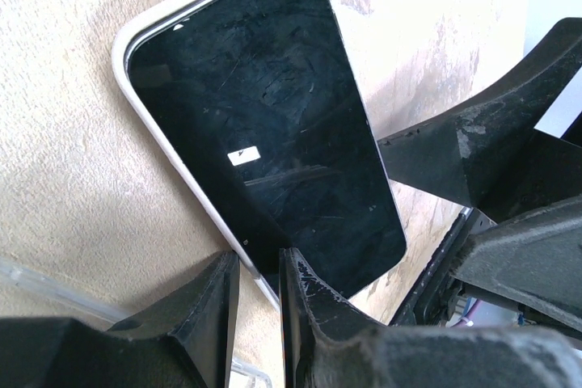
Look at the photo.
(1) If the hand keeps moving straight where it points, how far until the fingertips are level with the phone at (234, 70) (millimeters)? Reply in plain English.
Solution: The forward offset of the phone at (234, 70) from the gripper's fingertips along the tool axis is 22 millimeters.
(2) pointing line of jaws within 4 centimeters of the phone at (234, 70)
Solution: No
